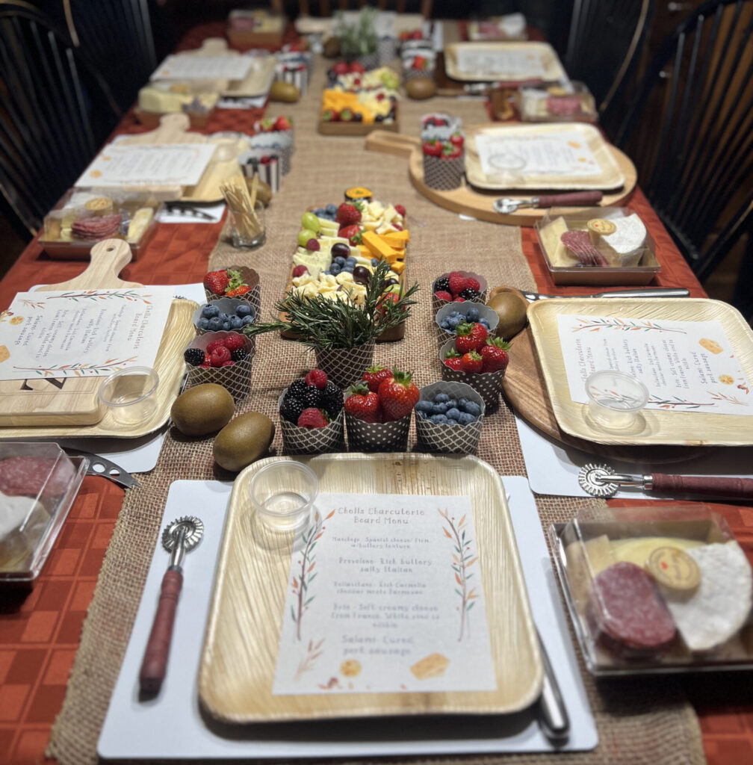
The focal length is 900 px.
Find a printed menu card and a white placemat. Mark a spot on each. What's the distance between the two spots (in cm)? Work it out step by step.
Printed menu card: pixel (385, 600), depth: about 72.5 cm
White placemat: pixel (315, 736), depth: about 66.6 cm
Gap across the image: about 10.2 cm
Depth gap = 72.5 - 66.6 = 5.9 cm
Straight-line distance = sqrt(gap across the image^2 + depth gap^2) = sqrt(10.2^2 + 5.9^2) = 11.8 cm
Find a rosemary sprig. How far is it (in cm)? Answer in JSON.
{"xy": [342, 314], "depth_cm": 88.0}
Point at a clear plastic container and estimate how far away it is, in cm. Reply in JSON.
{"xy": [617, 261], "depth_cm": 106.6}
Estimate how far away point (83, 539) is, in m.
0.791
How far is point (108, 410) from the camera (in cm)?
88.2
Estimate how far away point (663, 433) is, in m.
0.853
